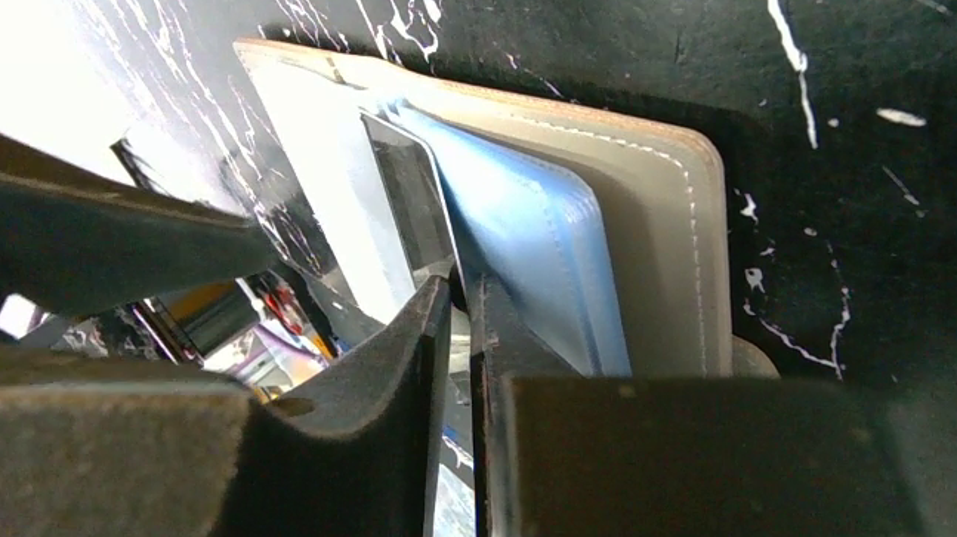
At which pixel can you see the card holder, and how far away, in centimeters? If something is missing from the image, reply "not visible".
x=670, y=191, 9.4 cm

